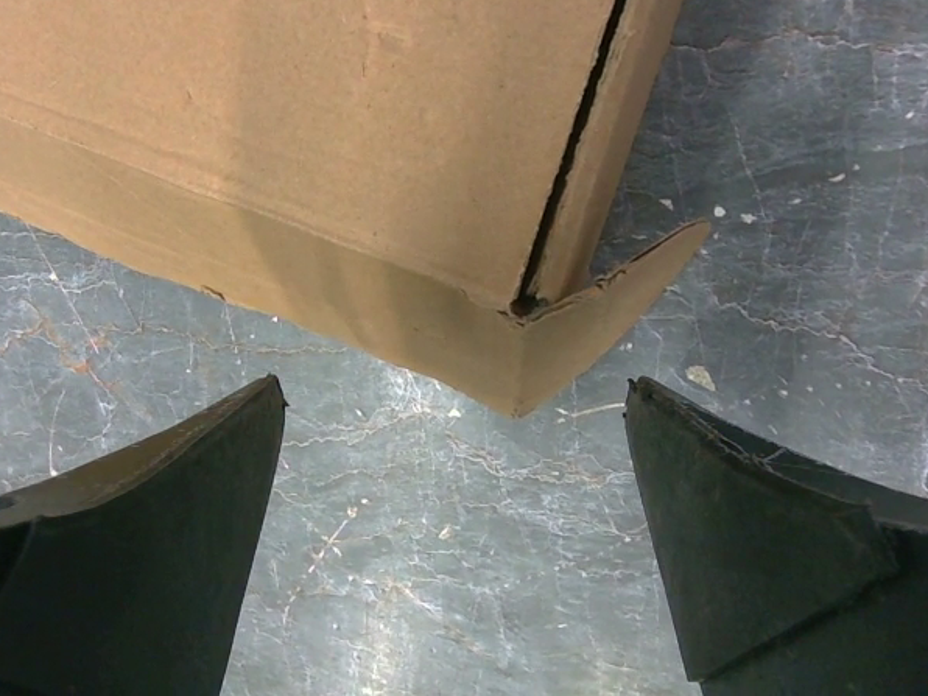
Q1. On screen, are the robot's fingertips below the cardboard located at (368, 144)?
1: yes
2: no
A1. 1

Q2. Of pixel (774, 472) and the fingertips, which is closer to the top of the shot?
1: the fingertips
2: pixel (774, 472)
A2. 1

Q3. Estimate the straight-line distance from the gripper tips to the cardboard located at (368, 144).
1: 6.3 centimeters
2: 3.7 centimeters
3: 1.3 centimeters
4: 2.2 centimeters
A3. 1

